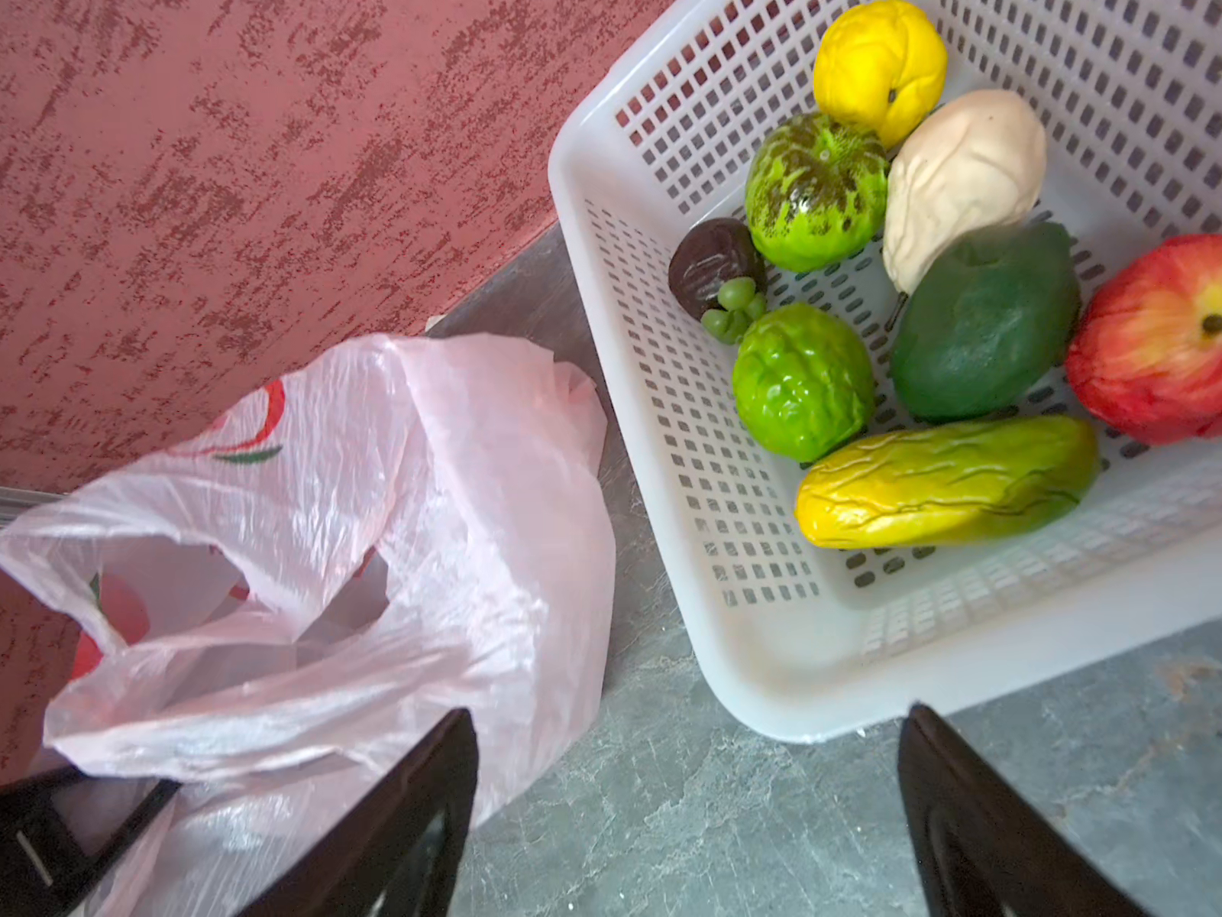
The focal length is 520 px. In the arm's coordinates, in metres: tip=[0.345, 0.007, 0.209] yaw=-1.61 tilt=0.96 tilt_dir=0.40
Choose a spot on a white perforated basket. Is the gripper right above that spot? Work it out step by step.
White perforated basket: at (756, 665)
Where the gripper would land: (821, 702)
Offset right in the image ≈ -0.024 m
Offset up in the image ≈ 0.010 m
Image right, in the arm's axes = (cos(yaw), sin(yaw)) = (cos(-1.61), sin(-1.61)) = (-0.039, -0.999)
Image up, in the arm's axes = (-sin(yaw), cos(yaw)) = (0.999, -0.039)
Move = offset right × image right + offset up × image up = -0.024 × (-0.039, -0.999) + 0.010 × (0.999, -0.039) = (0.011, 0.024) m
Target = tip + move = (0.345, 0.007) + (0.011, 0.024) = (0.356, 0.031) m
Distance to move = √(0.011² + 0.024²) = 0.026 m
Lined up (within 0.02 m)? 0.026 ≥ 0.02, so no
